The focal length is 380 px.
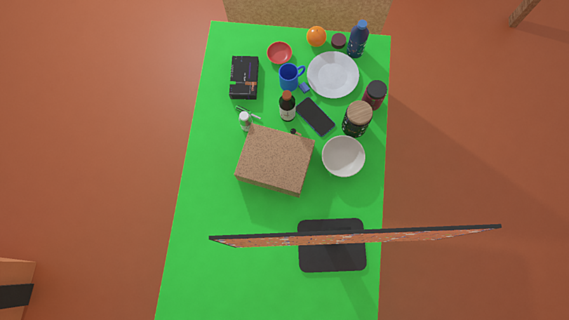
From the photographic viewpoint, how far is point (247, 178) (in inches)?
49.09

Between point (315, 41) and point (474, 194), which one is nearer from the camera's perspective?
point (315, 41)

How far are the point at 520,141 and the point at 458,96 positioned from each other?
40.7 cm

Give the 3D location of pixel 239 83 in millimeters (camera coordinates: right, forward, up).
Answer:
(-162, 1389, 278)

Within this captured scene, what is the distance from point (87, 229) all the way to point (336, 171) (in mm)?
1448

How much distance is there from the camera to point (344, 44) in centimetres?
144.0

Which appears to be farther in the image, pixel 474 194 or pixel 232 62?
pixel 474 194

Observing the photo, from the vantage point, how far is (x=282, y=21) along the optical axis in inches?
70.19

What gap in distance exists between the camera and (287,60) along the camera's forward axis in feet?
4.668

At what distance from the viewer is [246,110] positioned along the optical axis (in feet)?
4.531

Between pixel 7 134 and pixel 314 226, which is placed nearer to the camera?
pixel 314 226

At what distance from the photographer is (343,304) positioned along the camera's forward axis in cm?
121.4

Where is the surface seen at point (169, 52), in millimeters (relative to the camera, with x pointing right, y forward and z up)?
(-691, 2297, 646)

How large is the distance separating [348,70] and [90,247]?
159.0cm

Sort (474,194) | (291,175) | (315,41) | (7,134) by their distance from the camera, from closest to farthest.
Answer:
(291,175) < (315,41) < (474,194) < (7,134)

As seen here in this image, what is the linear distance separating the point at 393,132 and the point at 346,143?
0.888 metres

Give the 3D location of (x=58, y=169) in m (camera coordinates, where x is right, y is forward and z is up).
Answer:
(-1.249, 2.119, -0.054)

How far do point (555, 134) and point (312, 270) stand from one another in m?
1.712

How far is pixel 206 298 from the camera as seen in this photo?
4.035 ft

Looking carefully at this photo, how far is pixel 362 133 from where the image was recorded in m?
1.329

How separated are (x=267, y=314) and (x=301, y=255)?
0.697 feet

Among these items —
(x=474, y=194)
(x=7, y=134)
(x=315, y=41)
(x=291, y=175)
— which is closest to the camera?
(x=291, y=175)

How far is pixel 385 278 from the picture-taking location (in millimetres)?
1921
